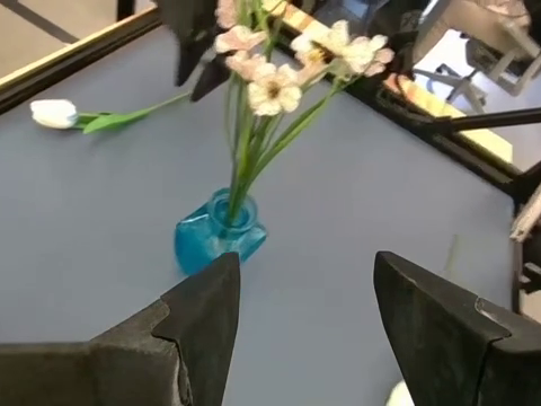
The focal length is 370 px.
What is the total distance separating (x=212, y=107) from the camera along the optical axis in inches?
22.49

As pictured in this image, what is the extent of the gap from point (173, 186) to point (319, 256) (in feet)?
0.690

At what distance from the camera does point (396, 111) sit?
72.0 cm

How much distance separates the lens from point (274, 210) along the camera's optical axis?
501 mm

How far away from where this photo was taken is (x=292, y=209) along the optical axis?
51.3 centimetres

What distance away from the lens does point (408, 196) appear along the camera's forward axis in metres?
0.614

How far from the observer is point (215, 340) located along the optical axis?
0.079 metres

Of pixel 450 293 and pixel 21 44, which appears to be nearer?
pixel 450 293

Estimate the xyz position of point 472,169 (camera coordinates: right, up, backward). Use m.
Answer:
(0.406, 0.067, -0.725)

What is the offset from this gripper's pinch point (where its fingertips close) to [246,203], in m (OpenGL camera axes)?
(-0.033, 0.020, -0.221)

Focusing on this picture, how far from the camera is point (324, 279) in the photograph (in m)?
0.465

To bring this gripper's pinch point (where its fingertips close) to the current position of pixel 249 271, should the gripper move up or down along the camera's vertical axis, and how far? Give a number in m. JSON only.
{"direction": "down", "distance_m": 0.061}

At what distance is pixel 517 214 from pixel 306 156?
1.462 ft

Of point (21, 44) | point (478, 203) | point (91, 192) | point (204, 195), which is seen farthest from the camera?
point (21, 44)

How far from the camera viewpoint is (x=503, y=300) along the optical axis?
1.813 ft

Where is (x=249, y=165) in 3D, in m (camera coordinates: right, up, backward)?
(-0.016, 0.029, -0.279)

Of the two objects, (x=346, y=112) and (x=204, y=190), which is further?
(x=346, y=112)

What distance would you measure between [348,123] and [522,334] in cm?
64.6

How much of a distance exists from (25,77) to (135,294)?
32.5 centimetres

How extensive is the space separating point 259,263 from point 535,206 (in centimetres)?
55.0

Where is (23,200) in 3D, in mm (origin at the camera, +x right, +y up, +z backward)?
(-265, 3, -390)

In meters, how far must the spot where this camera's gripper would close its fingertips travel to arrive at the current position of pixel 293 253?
0.365

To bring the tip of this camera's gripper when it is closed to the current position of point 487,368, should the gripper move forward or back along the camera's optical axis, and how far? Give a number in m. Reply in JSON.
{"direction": "back", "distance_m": 0.052}

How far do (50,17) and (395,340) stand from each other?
2.241 m

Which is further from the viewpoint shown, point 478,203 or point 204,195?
point 478,203

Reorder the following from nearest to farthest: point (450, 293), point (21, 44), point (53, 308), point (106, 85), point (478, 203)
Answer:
point (450, 293), point (53, 308), point (106, 85), point (478, 203), point (21, 44)

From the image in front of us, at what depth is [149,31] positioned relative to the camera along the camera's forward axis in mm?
625
